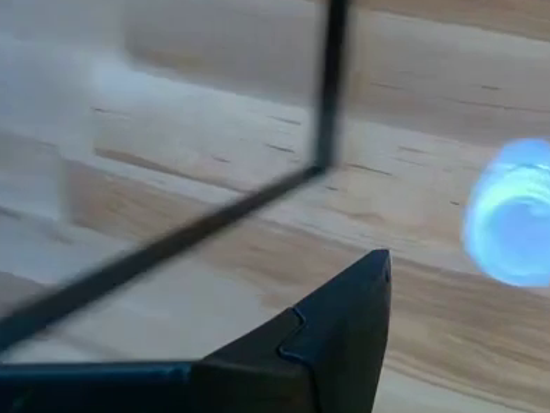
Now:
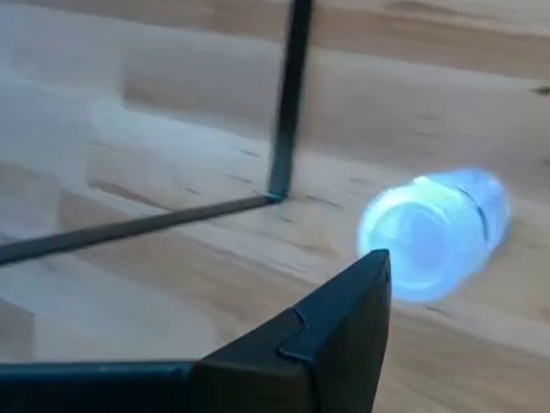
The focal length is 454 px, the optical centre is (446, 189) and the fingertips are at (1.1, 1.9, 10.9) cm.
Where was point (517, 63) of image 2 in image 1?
out of view
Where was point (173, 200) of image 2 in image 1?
[198, 169]
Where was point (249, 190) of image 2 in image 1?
[286, 159]
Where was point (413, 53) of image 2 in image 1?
[472, 19]
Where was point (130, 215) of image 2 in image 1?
[149, 185]
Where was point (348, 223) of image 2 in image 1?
[399, 191]
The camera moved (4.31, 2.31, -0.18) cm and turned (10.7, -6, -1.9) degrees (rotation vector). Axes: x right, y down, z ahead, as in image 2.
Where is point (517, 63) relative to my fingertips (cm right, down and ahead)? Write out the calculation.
Match in image 1: out of view, so can't triangulate
Depth ≈ 17.0 cm
Right of the camera = (x - centre x) * depth / focal length = (517 - 446) * 17.0 / 454 = 2.7 cm
Down from the camera = (y - centre y) * depth / focal length = (63 - 189) * 17.0 / 454 = -4.7 cm
From the fingertips = (right, down, depth) - fingertips = (2.7, -4.7, 17.0) - (1.1, 1.9, 10.9) = (1.6, -6.6, 6.1) cm
Is that point where the fingertips would close? no
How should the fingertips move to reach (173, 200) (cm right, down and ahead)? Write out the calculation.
Match in image 1: (198, 169)
Lens distortion: small
Without the rotation = (198, 169) rotated by (-10.7, 6, 1.9) degrees = (254, 246)
Disparity in x = 254 - 173 = 81 px
Pixels from centre = 254 - 446 = -192 px
Depth = (focal length * move right - pixels from centre * move ahead) / disparity = (454 * 4.31 - (-192) * (-0.18)) / 81 = (1956.74 - 34.56) / 81 = 1922.18 / 81 = 23.7 cm
Right of the camera ≈ -14.4 cm
Down from the camera ≈ 0.6 cm
From the fingertips = (right, down, depth) - fingertips = (-14.4, 0.6, 23.7) - (1.1, 1.9, 10.9) = (-15.5, -1.3, 12.8) cm
Is that point where the fingertips would close? no
